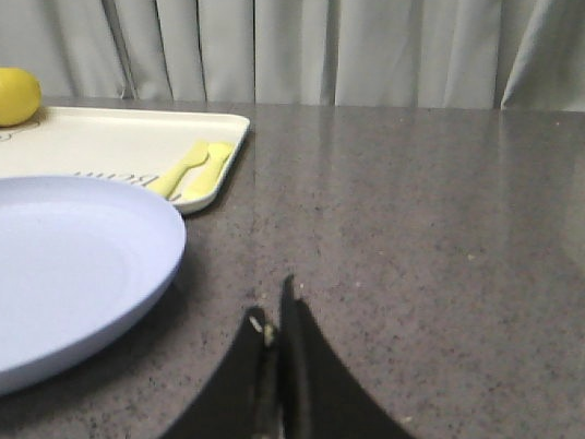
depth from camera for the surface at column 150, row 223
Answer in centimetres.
It's roughly 35.8 cm from the lens.

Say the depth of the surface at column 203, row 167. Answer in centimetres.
About 50.3 cm.

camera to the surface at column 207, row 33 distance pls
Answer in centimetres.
About 72.4 cm.

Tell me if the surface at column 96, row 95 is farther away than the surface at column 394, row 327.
yes

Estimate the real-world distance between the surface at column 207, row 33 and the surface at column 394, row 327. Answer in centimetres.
Straight line: 55.6 cm.

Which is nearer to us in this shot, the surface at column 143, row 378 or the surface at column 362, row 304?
The surface at column 143, row 378 is closer.

